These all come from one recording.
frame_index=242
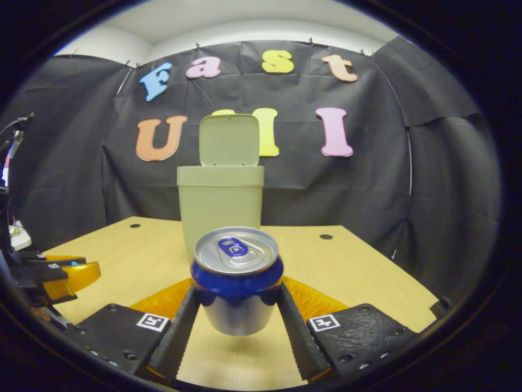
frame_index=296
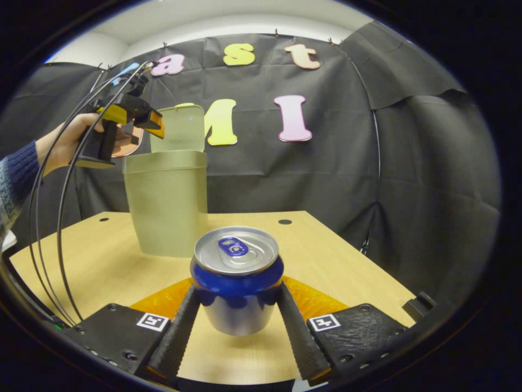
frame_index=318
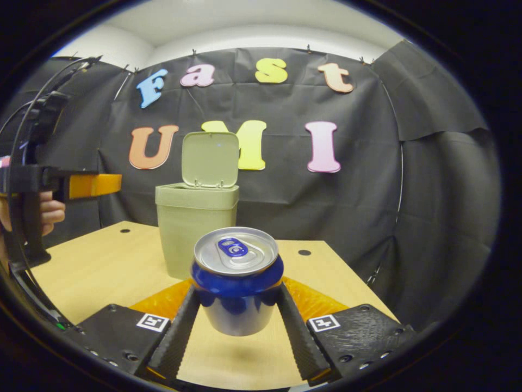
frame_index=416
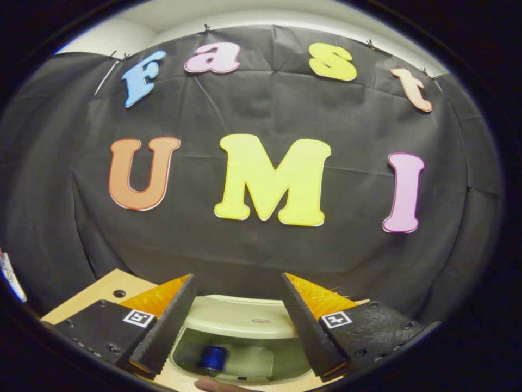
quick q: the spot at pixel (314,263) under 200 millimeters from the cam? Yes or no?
no

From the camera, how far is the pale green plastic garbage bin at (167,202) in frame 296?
359 millimeters

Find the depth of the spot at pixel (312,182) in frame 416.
505 millimeters

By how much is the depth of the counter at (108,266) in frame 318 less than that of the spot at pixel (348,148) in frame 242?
394 millimeters

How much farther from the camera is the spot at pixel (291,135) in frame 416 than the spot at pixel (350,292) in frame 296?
242 millimeters

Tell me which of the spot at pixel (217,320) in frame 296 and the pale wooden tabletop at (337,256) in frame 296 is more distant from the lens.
the pale wooden tabletop at (337,256) in frame 296

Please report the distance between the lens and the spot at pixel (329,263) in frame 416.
508 millimeters

